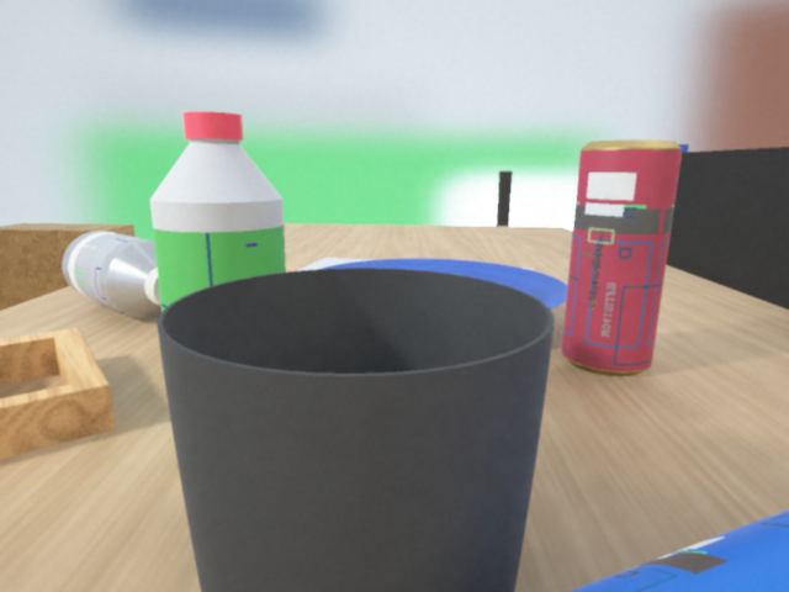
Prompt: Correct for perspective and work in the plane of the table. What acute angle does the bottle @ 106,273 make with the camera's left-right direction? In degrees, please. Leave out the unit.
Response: 40

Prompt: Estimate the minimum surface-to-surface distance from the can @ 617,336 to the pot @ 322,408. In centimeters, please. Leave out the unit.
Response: 15

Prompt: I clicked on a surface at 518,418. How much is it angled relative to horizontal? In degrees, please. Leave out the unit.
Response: 88

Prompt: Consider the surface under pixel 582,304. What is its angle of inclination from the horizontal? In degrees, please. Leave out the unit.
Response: 90

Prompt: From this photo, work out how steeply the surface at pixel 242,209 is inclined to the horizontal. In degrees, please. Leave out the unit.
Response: 89

